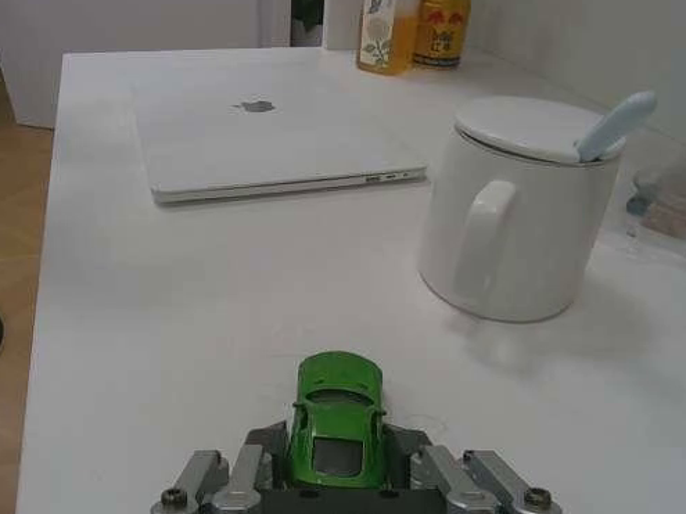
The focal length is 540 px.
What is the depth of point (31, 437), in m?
0.218
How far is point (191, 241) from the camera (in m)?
0.335
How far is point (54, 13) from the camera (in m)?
2.085
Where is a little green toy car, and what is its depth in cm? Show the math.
Location: (340, 410)
Edges: (294, 419), (383, 419)
Size in pixels = 383 − 294 = 89 px
Actual size ≈ 3.4 cm
Distance from the camera = focal length × actual size / size in pixels = 540 × 3.4 / 89 = 20.6 cm
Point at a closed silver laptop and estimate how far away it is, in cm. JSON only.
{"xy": [275, 142], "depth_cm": 43.5}
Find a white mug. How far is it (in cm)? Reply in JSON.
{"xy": [516, 212], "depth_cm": 24.9}
